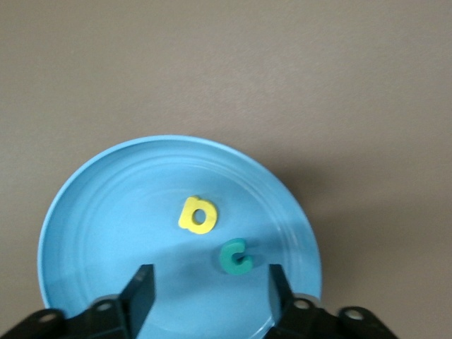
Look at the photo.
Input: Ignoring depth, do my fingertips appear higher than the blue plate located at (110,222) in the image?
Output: No.
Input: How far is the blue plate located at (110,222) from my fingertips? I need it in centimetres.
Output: The gap is 8.9 centimetres.
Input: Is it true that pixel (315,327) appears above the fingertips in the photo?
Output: No.
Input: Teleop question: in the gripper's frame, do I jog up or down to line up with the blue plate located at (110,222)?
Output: It's up in the gripper's frame.
